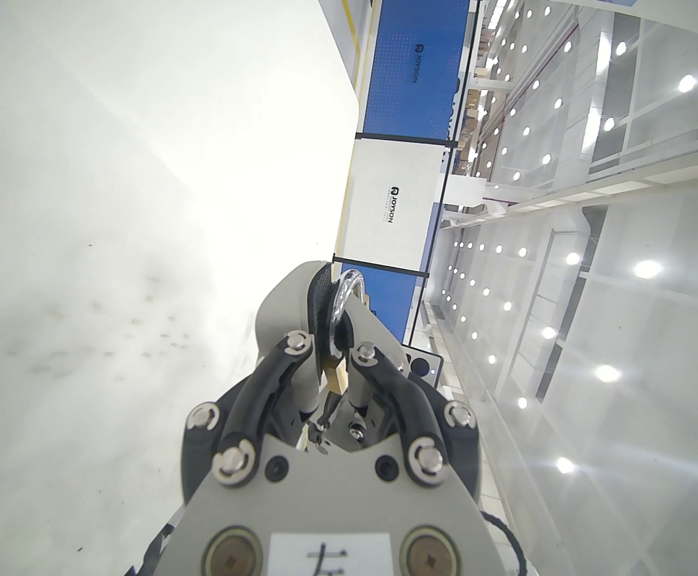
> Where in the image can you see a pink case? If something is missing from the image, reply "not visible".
not visible
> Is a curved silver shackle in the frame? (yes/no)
yes
